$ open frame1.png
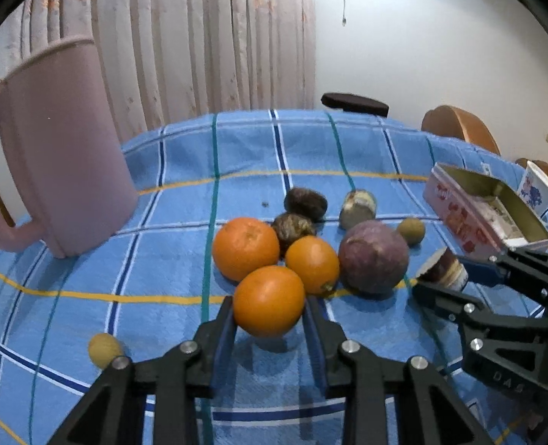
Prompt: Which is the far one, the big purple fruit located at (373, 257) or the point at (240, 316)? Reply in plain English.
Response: Between the big purple fruit located at (373, 257) and the point at (240, 316), the more distant from the lens is the big purple fruit located at (373, 257).

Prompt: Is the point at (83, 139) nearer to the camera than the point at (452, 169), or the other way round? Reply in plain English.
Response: Of the point at (452, 169) and the point at (83, 139), the one in front from the camera's view is the point at (83, 139).

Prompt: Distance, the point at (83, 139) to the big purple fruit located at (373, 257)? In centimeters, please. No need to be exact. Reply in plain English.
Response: The distance from the point at (83, 139) to the big purple fruit located at (373, 257) is 25 centimetres.

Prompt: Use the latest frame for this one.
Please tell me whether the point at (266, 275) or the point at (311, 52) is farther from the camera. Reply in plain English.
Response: Of the point at (266, 275) and the point at (311, 52), the more remote from the camera is the point at (311, 52).

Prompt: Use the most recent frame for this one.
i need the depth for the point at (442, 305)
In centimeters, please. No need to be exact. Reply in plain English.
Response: From the lens, the point at (442, 305) is about 11 centimetres away.

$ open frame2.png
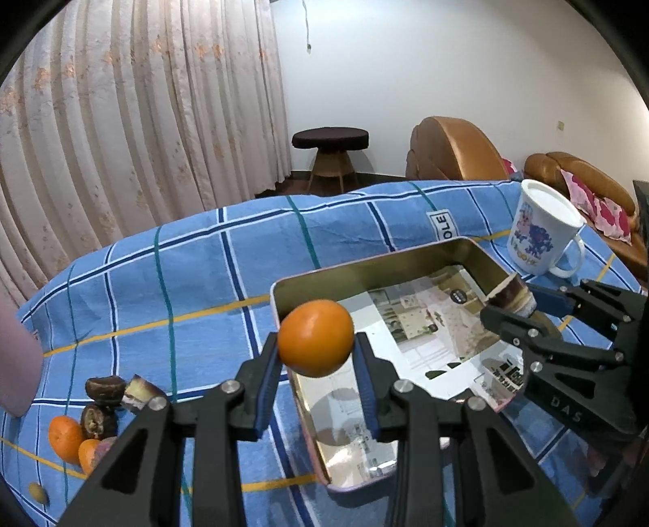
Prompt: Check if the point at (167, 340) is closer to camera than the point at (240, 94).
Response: yes

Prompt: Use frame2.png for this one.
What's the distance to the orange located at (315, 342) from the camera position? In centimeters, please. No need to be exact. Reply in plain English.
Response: The camera is separated from the orange located at (315, 342) by 10 centimetres.

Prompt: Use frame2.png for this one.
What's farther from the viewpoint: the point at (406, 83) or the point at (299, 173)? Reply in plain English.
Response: Seen from the camera, of the point at (406, 83) and the point at (299, 173) the further one is the point at (299, 173).

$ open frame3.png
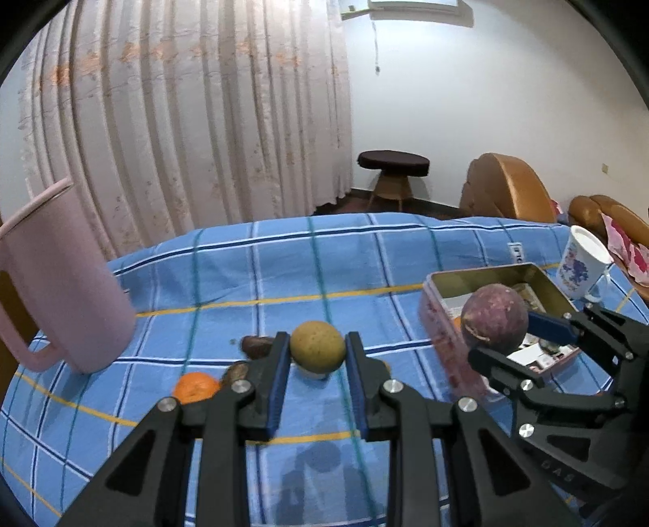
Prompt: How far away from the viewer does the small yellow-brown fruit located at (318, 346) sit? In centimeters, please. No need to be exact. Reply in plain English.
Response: The small yellow-brown fruit located at (318, 346) is at a depth of 11 centimetres.

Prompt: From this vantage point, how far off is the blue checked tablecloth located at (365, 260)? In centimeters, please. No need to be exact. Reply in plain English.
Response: The blue checked tablecloth located at (365, 260) is at a depth of 29 centimetres.

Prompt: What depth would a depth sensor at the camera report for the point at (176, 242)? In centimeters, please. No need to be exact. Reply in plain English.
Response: The estimated depth of the point at (176, 242) from the camera is 31 centimetres.

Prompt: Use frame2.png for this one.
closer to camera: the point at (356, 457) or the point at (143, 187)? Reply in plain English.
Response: Of the point at (356, 457) and the point at (143, 187), the one in front from the camera's view is the point at (356, 457).

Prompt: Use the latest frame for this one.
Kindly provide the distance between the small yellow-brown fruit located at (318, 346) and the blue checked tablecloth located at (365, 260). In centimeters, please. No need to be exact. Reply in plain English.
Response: Going straight from the small yellow-brown fruit located at (318, 346) to the blue checked tablecloth located at (365, 260) covers 20 centimetres.

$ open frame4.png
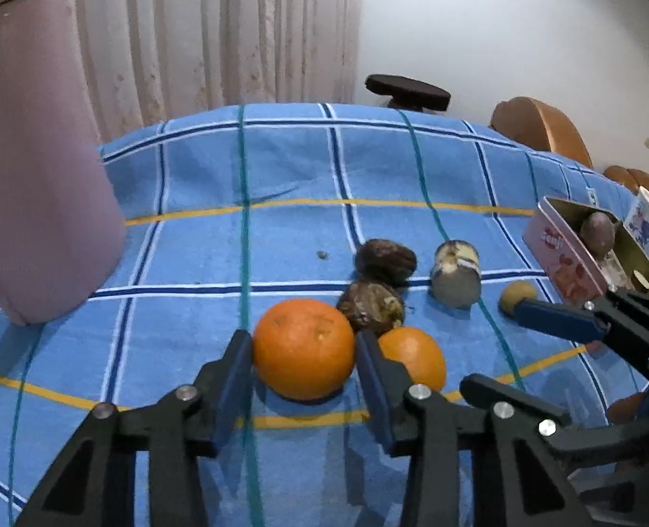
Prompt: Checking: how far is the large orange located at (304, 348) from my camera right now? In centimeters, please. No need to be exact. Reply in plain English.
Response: The large orange located at (304, 348) lies at roughly 11 centimetres from the camera.

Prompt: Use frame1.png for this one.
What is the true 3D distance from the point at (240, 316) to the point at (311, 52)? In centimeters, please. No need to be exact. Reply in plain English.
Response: The vector from the point at (240, 316) to the point at (311, 52) has a length of 244 centimetres.

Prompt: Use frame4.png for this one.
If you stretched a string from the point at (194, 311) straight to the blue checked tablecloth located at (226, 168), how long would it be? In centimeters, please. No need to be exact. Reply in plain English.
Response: As the crow flies, the point at (194, 311) to the blue checked tablecloth located at (226, 168) is 13 centimetres.

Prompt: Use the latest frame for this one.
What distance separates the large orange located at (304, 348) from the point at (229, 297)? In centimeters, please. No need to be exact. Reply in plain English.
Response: Measured in 3D, the distance from the large orange located at (304, 348) to the point at (229, 297) is 7 centimetres.

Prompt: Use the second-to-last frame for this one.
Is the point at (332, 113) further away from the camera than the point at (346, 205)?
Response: no

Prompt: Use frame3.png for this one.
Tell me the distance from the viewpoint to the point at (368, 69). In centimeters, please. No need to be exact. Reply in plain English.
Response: Judging by eye, the point at (368, 69) is 167 centimetres from the camera.

